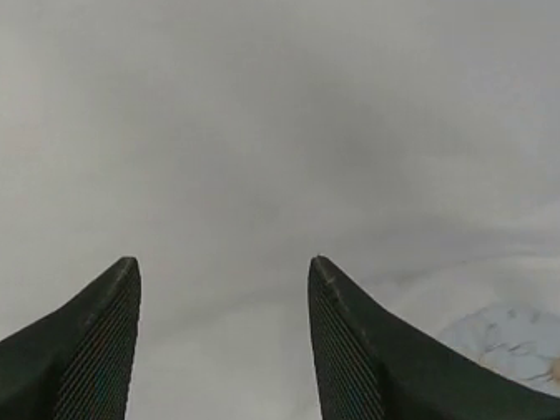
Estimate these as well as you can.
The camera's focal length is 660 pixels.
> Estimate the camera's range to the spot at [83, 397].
~0.090 m
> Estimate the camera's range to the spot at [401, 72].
~0.280 m
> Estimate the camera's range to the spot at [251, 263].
~0.304 m
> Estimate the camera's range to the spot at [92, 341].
~0.097 m
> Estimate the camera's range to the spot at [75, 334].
~0.095 m
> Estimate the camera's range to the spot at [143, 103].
~0.288 m
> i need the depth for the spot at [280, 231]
~0.299 m
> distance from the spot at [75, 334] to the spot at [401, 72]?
~0.216 m
